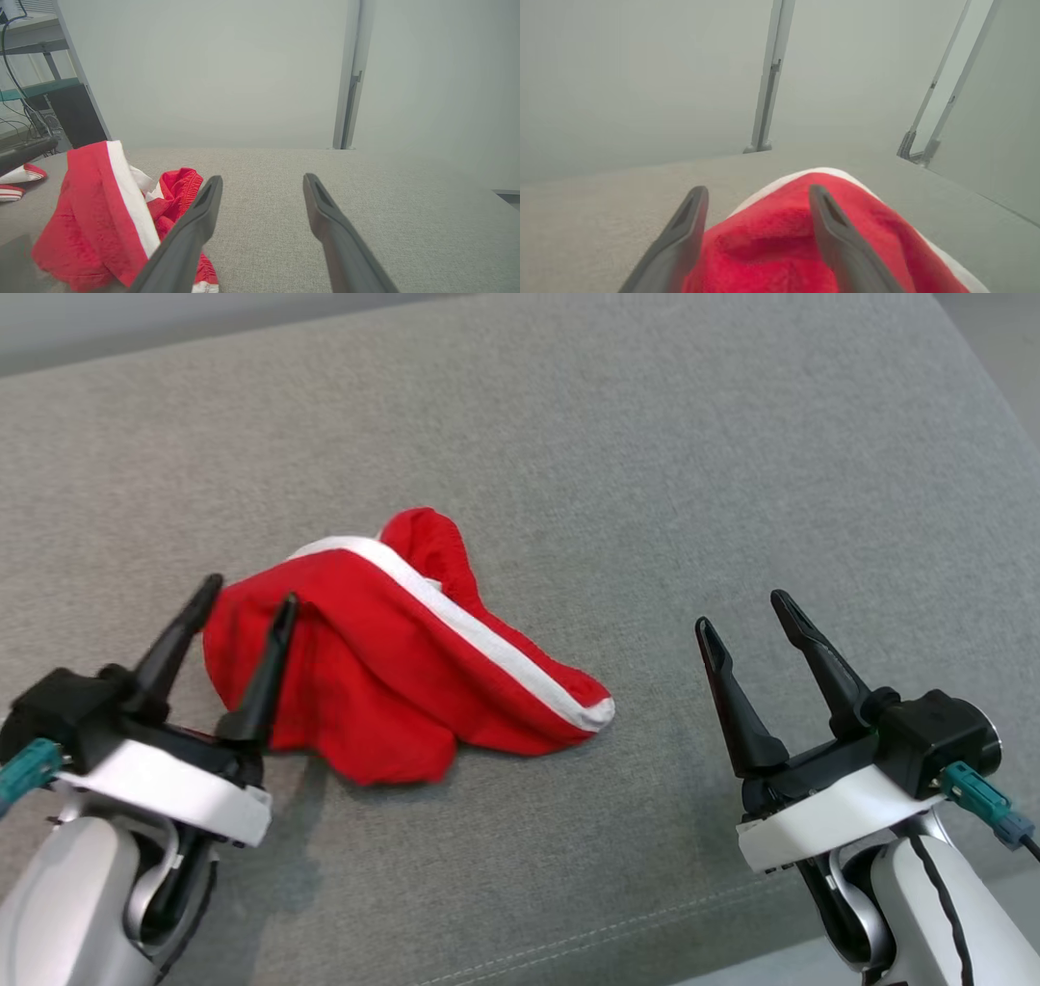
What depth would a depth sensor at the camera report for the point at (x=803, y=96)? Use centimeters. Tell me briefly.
Roughly 89.7 cm from the viewpoint.
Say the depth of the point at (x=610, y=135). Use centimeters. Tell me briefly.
About 56.2 cm.
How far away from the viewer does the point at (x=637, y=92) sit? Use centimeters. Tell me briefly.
Roughly 56.4 cm from the viewpoint.
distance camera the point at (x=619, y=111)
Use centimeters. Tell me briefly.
Approximately 55.5 cm.
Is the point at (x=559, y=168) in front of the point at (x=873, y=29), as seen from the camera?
Yes.
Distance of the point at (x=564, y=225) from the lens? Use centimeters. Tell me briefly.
Looks like 22.0 cm.
